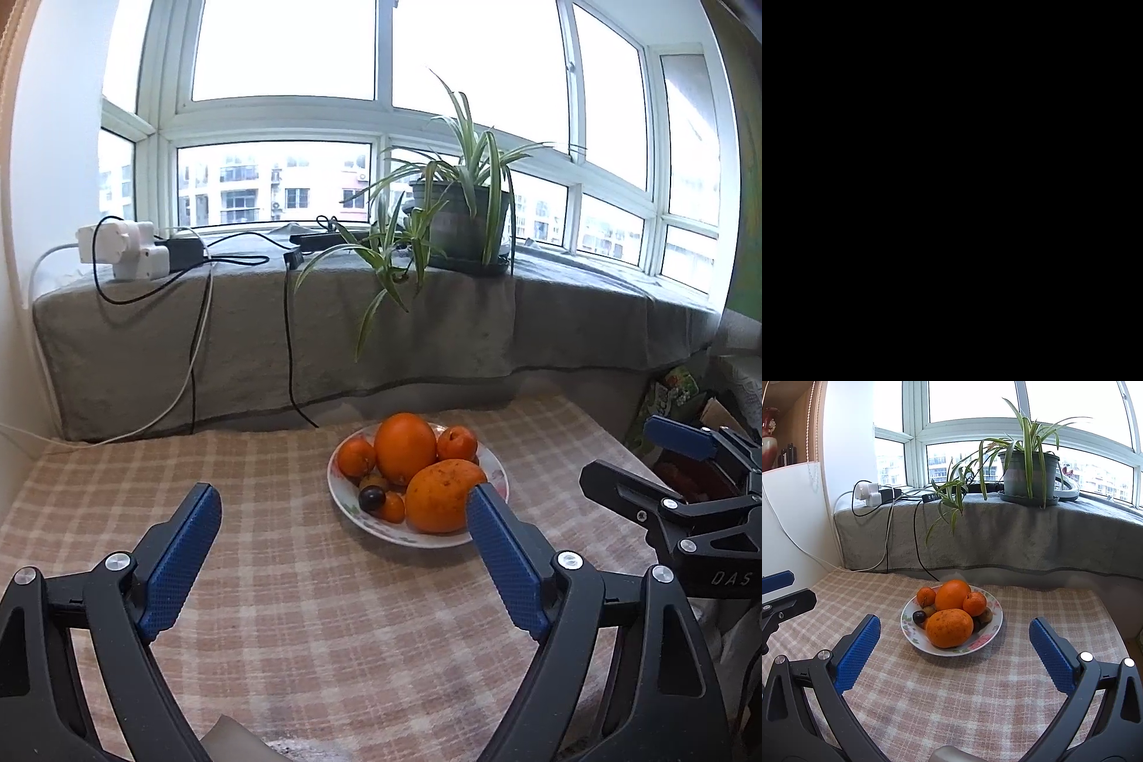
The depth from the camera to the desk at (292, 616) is 0.225 m.
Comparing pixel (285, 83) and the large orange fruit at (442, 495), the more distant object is pixel (285, 83).
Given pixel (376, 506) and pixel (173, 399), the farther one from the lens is pixel (173, 399).
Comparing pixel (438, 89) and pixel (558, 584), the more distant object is pixel (438, 89).
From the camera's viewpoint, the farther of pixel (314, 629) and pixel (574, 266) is pixel (574, 266).
